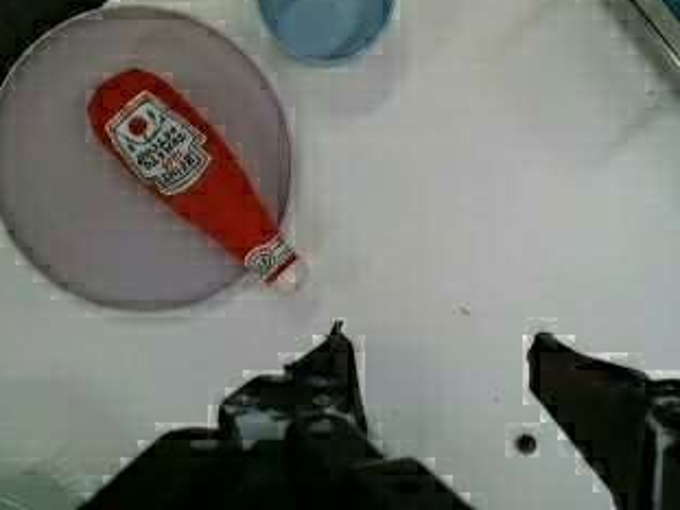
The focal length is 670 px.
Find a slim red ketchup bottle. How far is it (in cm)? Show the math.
Position in the image: (191, 182)
Edges: (104, 83), (301, 279)
Size in pixels = √((301 − 104)² + (279 − 83)²) = 278 px
Physical size ≈ 21.4 cm
Depth = focal length × physical size / size in pixels = 670 × 21.4 / 278 = 51.6 cm
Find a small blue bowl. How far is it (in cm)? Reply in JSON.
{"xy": [324, 18], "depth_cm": 54.6}
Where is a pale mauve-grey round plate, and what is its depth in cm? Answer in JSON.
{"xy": [47, 215], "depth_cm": 52.4}
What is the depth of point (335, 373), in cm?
13.7
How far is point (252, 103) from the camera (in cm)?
53.7
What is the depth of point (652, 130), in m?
0.570
